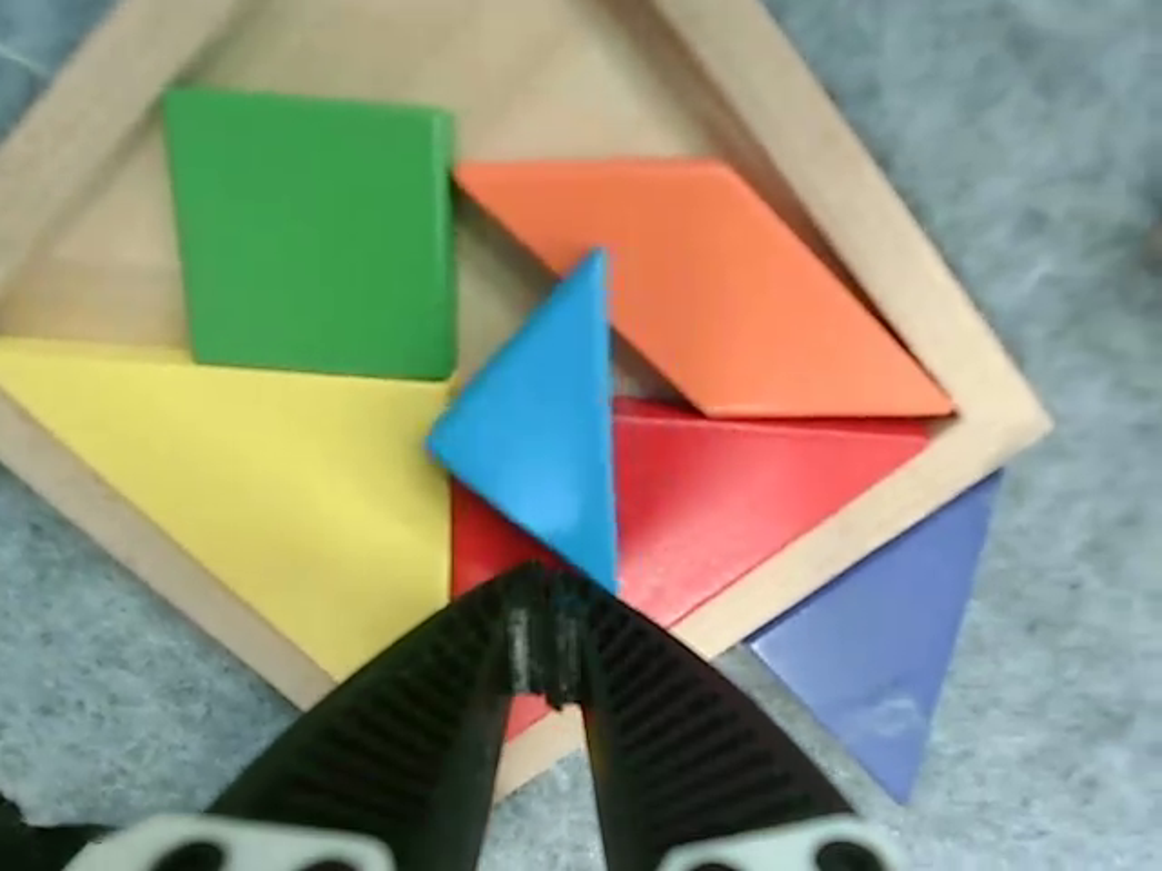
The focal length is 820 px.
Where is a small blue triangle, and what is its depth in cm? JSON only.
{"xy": [536, 427], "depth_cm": 10.9}
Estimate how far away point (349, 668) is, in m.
0.13
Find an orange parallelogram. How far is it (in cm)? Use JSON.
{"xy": [727, 282], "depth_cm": 10.8}
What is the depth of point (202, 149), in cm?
10.3
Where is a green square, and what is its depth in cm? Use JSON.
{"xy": [309, 227], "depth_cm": 10.6}
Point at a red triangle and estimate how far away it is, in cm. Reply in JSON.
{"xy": [763, 481], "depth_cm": 11.8}
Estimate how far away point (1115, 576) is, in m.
0.14
